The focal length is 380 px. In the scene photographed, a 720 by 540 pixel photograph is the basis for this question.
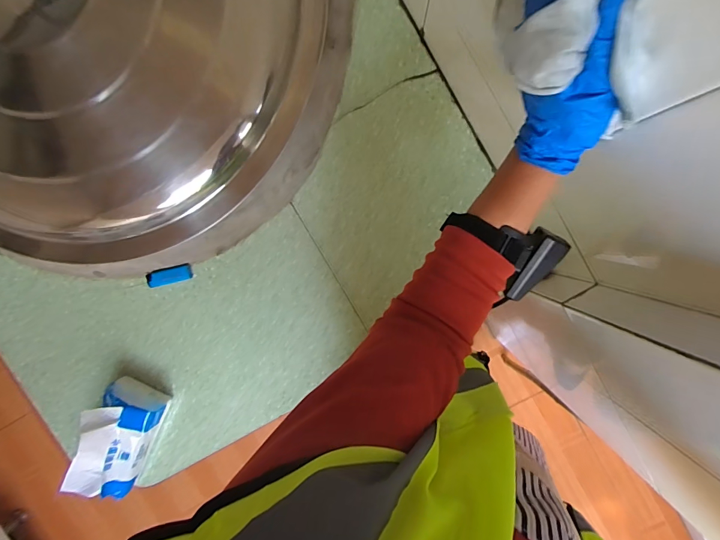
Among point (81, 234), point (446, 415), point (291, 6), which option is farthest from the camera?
point (81, 234)

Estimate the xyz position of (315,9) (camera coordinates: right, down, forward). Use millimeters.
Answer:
(-63, -369, 545)

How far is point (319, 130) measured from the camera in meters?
0.591

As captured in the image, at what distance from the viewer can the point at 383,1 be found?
0.574 metres

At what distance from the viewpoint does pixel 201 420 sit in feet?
2.231

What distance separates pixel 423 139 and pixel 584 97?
0.357m

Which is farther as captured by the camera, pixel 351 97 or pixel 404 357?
pixel 351 97

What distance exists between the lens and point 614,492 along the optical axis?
4.119 ft

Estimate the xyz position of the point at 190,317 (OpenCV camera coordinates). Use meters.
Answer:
(-0.291, 0.081, 0.661)

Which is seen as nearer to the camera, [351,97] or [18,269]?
[351,97]

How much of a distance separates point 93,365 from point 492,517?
725 millimetres

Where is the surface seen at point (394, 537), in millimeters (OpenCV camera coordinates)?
(17, 131, 188)

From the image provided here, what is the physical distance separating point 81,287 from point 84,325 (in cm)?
6.8

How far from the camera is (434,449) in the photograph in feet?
0.845

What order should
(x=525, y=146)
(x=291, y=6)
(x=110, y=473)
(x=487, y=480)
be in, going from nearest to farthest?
(x=487, y=480), (x=525, y=146), (x=291, y=6), (x=110, y=473)

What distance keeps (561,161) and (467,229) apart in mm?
88

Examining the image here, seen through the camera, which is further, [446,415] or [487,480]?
[446,415]

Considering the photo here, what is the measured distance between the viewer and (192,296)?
65.9 cm

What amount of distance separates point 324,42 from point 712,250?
1.715ft

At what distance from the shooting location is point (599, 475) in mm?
1259

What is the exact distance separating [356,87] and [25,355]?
2.450 ft

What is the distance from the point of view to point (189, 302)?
25.92 inches

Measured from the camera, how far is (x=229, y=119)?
59.6 cm
